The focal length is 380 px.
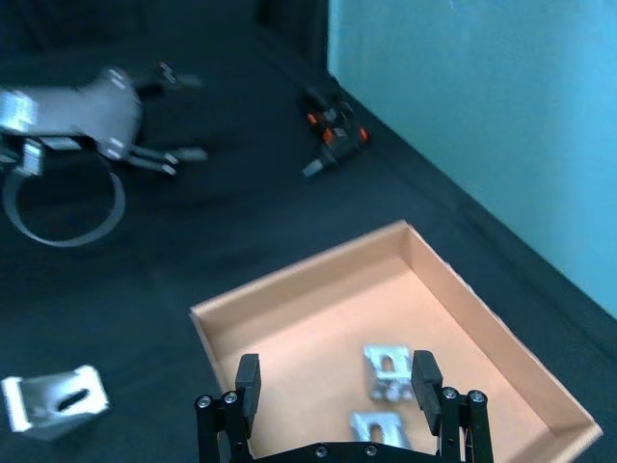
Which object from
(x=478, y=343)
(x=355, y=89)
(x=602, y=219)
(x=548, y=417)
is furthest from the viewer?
(x=355, y=89)

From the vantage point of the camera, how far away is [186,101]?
0.528 m

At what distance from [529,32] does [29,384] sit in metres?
0.731

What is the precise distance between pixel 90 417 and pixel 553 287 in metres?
0.401

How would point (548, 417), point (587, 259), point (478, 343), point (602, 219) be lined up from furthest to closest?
point (587, 259) > point (602, 219) > point (478, 343) > point (548, 417)

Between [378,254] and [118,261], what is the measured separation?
241mm

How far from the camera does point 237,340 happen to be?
30.5 centimetres

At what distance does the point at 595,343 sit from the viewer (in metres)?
0.322

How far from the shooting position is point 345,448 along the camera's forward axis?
0.118 metres

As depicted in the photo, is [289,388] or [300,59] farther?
[300,59]

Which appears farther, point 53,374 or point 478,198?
point 478,198

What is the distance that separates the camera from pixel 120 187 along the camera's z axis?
33.8 centimetres

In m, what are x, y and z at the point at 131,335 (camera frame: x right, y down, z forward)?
(-0.141, 0.082, 0.302)

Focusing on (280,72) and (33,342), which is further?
(280,72)

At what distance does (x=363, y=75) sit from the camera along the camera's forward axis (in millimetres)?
951

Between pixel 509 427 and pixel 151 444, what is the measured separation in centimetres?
25.3

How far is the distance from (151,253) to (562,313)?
0.381 m

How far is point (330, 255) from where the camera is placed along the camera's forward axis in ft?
1.053

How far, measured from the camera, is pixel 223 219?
1.282ft

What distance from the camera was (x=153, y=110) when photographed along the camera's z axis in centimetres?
50.9

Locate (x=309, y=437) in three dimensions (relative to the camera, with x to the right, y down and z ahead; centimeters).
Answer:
(0.1, 14.2, 26.2)

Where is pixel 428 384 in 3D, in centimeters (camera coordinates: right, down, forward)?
(4.6, 5.9, 14.6)

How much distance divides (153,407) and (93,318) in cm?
9.5
